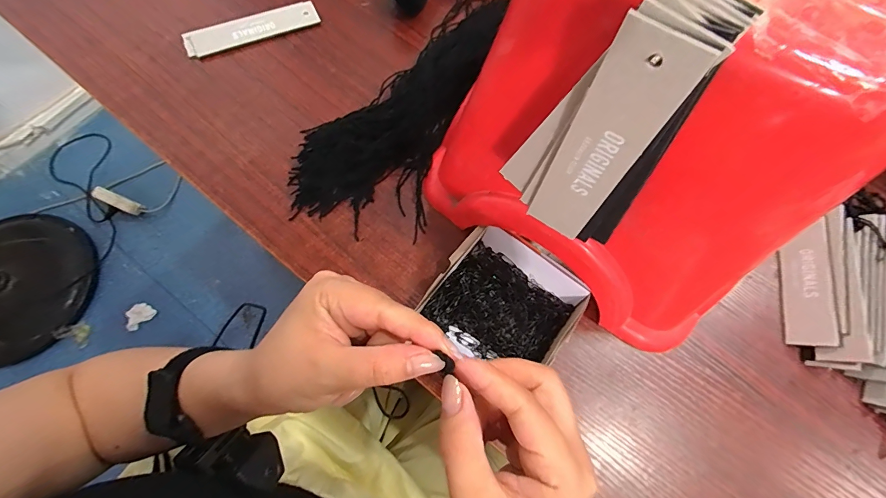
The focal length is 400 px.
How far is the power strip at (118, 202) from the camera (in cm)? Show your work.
Opposite edges: (92, 189), (143, 212)
True span ≈ 15.5 cm
Apparent span = √((143 − 92)² + (212 − 189)²) = 56 px
Depth = focal length × true span / apparent span = 400 × 15.5 / 56 = 110.7 cm
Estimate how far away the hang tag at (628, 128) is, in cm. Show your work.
Opposite edges: (679, 31), (567, 236)
True span ≈ 10.6 cm
Apparent span = √((679 − 567)² + (236 − 31)²) = 234 px
Depth = focal length × true span / apparent span = 400 × 10.6 / 234 = 18.1 cm
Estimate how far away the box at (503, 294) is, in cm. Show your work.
Opposite edges: (450, 256), (570, 335)
True span ≈ 11.3 cm
Apparent span = √((570 − 450)² + (335 − 256)²) = 144 px
Depth = focal length × true span / apparent span = 400 × 11.3 / 144 = 31.4 cm
